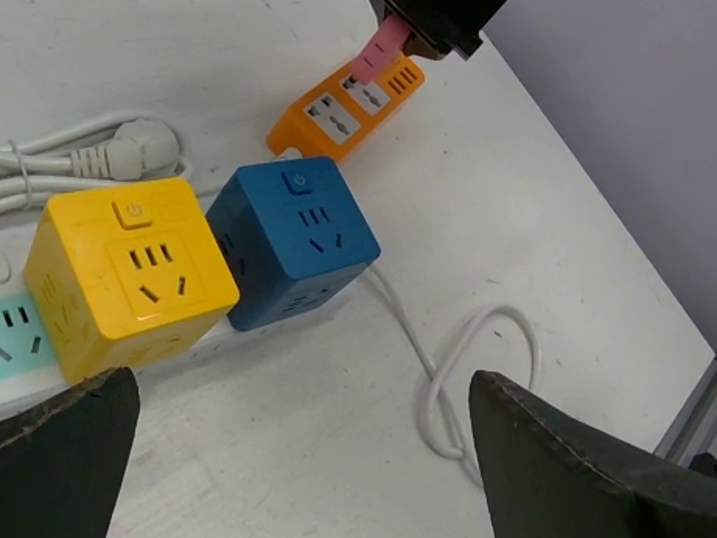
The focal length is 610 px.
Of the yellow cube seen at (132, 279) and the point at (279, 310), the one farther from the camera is the point at (279, 310).
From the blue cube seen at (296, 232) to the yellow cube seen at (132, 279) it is 0.079m.
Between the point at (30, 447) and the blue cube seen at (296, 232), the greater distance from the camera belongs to the blue cube seen at (296, 232).
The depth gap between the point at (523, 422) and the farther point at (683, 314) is 0.520m.
